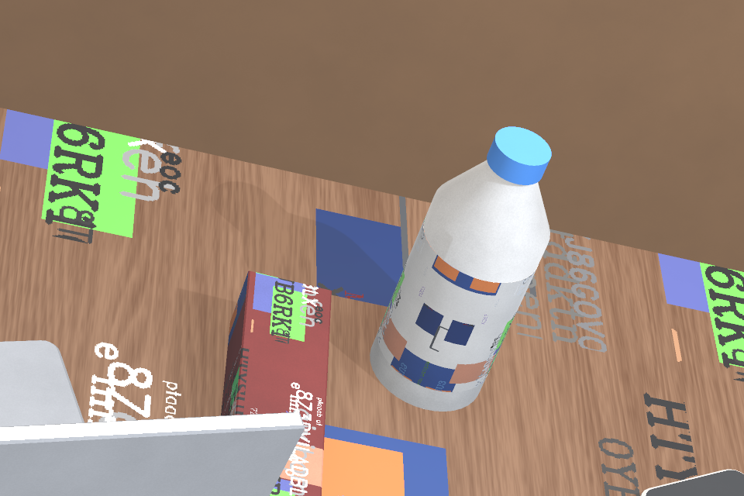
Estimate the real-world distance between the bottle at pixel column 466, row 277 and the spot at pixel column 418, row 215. About 0.6 ft
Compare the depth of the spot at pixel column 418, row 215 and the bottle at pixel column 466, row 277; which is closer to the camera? The bottle at pixel column 466, row 277
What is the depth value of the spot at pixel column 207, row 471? About 3.0 ft
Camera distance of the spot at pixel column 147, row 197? About 4.3 ft
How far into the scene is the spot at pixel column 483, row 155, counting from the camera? About 4.7 ft
